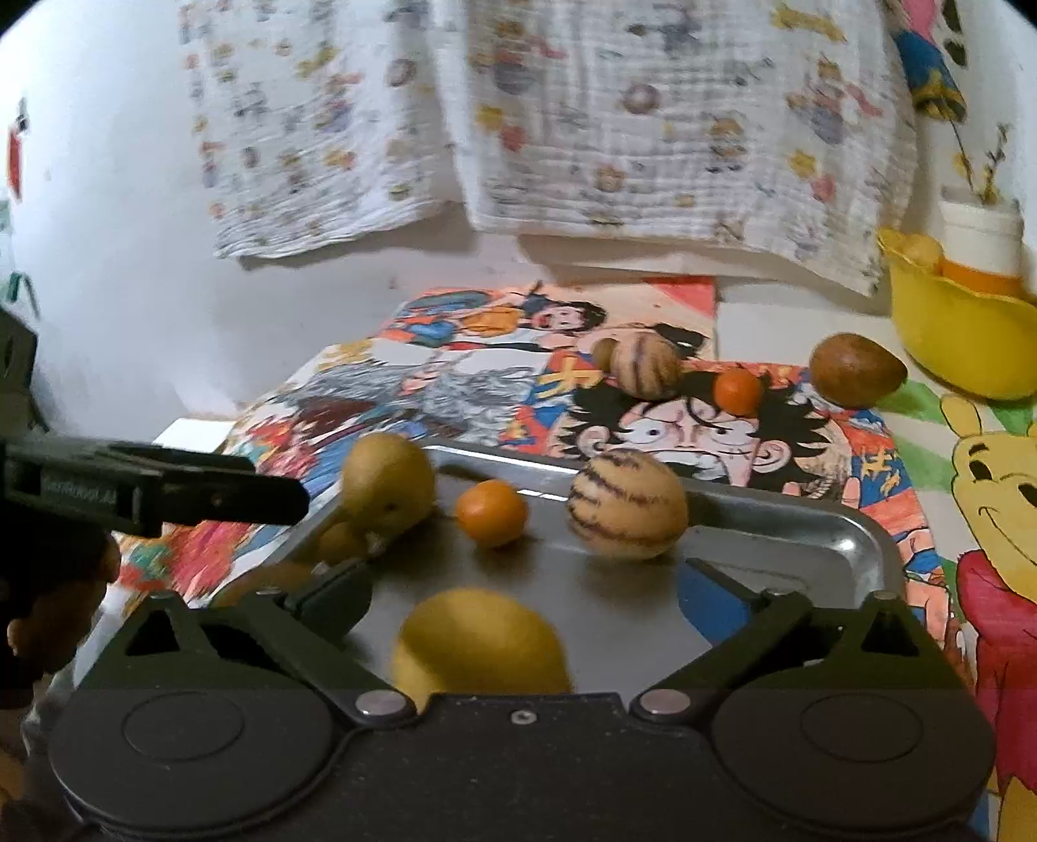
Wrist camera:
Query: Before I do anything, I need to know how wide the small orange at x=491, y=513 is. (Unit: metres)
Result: 0.034 m
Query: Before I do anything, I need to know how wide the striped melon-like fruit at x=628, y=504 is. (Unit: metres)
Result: 0.052 m
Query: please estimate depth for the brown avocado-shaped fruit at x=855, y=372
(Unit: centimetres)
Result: 26.6 cm
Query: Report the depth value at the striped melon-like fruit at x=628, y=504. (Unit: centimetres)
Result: 19.6 cm
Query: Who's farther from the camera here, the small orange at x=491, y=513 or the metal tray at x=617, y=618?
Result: The small orange
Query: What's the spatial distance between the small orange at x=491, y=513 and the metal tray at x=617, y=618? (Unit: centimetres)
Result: 7.7 cm
